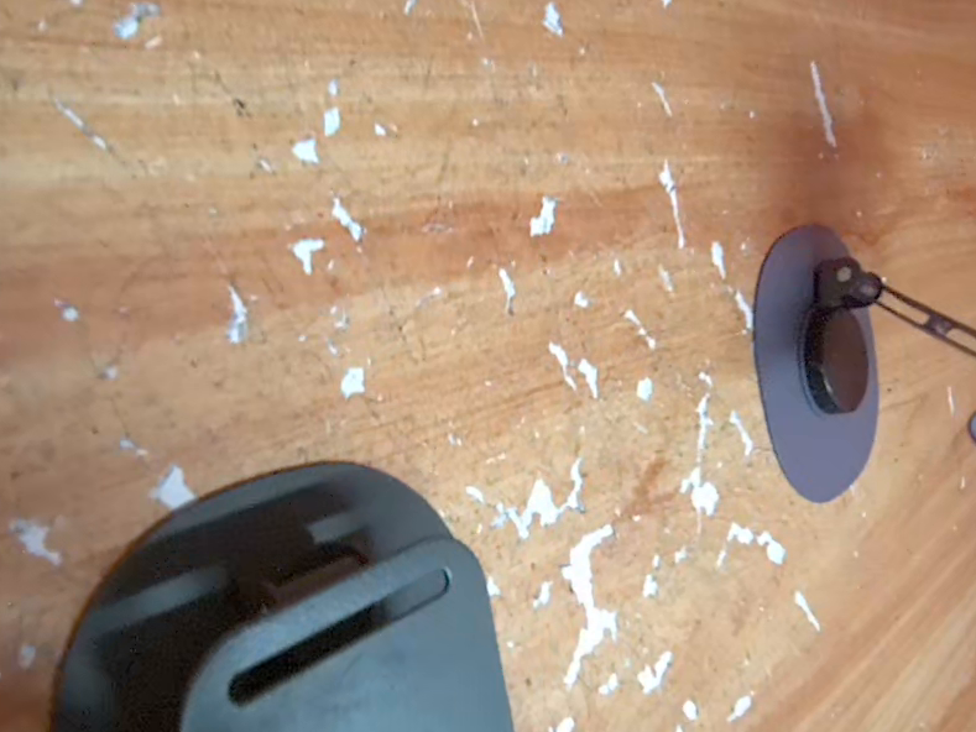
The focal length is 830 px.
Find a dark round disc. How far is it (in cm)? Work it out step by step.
Location: (825, 430)
Edges: (795, 231), (837, 496)
Size in the image = sqrt((837 - 795)**2 + (496 - 231)**2) = 268 px
Physical size ~ 8.2 cm
Depth = focal length * physical size / size in the image = 830 * 8.2 / 268 = 25.4 cm
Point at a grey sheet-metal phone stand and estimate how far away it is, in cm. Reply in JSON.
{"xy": [281, 699], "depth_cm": 11.6}
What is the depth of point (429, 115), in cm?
16.6
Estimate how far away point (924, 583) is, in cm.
32.3
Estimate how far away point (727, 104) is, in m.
0.24
